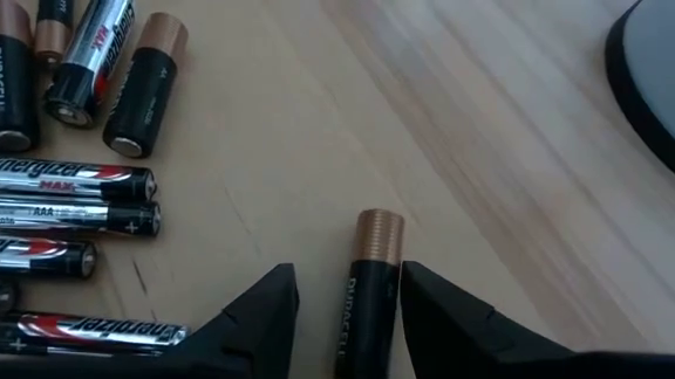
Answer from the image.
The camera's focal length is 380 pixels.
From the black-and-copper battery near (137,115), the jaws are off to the right as seen in the photo.
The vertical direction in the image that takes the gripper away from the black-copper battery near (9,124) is down.
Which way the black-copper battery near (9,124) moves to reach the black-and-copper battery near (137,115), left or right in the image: right.
